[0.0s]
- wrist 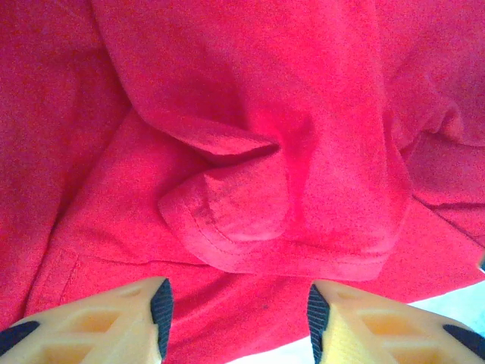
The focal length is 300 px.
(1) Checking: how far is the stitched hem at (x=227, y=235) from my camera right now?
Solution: 12.6 centimetres
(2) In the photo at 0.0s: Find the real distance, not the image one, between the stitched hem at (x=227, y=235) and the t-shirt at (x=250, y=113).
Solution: 5.3 centimetres
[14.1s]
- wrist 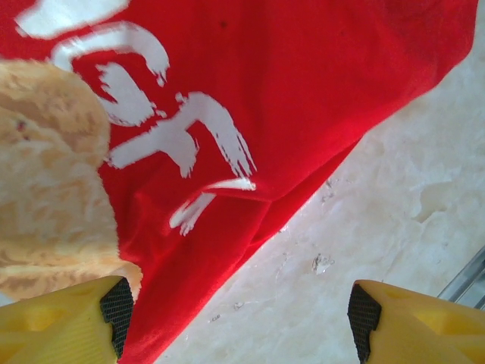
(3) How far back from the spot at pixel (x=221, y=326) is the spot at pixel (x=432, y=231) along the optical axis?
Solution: 5.3 centimetres
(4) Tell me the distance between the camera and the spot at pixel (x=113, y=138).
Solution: 13.6 centimetres
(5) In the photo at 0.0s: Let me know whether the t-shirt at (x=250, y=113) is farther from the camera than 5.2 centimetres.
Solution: Yes
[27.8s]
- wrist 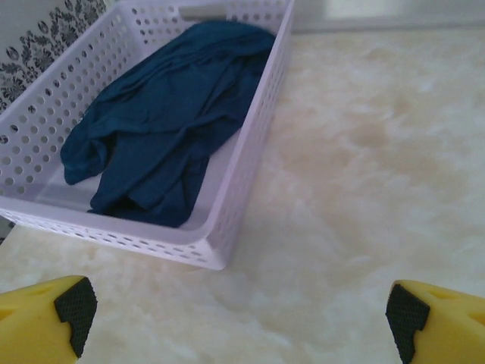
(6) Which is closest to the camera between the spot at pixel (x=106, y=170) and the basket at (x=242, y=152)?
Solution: The basket at (x=242, y=152)
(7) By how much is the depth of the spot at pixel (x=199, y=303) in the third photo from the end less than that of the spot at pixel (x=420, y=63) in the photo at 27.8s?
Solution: 20.6 centimetres
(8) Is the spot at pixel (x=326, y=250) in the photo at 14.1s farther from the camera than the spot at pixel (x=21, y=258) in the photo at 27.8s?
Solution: No
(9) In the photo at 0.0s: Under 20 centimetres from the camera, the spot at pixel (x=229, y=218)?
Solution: Yes
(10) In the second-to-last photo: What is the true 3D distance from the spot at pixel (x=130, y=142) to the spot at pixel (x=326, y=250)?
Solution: 14.4 centimetres
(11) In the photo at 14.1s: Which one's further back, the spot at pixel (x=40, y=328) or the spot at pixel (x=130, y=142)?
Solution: The spot at pixel (x=130, y=142)
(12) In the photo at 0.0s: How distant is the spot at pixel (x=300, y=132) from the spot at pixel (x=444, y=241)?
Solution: 19.8 centimetres
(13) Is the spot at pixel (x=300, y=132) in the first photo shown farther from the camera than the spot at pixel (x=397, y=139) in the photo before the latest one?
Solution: No
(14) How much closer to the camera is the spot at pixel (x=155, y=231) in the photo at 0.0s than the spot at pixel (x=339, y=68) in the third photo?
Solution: 24.5 centimetres
